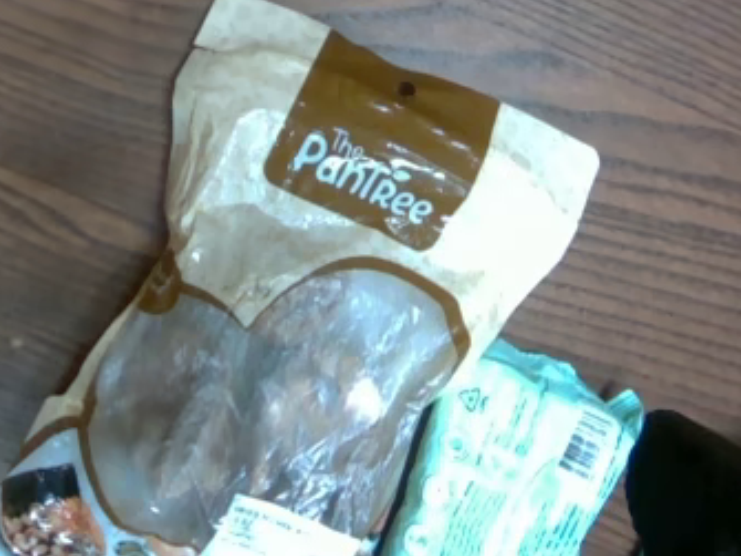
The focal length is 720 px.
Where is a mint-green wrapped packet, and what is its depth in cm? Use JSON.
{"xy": [514, 470], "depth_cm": 26.9}
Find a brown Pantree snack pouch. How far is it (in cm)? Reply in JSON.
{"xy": [312, 322], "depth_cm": 24.6}
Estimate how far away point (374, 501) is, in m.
0.26
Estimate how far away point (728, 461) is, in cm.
7.7
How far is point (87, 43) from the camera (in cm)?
26.9
